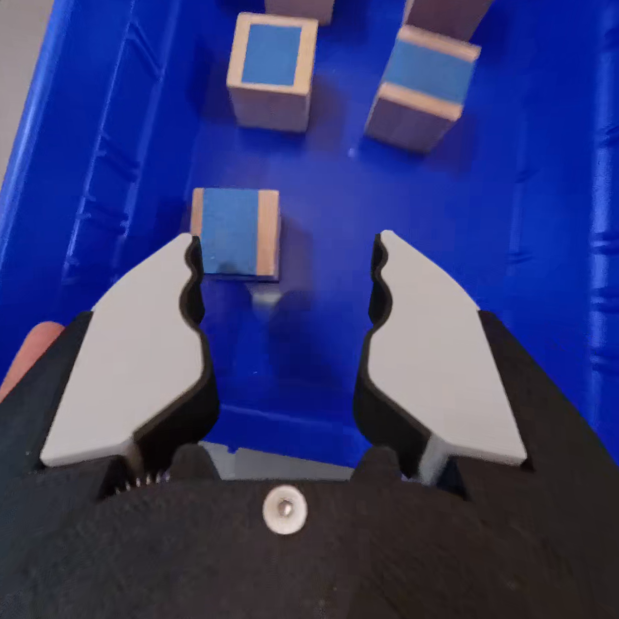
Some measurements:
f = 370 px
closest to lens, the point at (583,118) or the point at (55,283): the point at (55,283)
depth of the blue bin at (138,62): 13.0 cm
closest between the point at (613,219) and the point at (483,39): the point at (613,219)
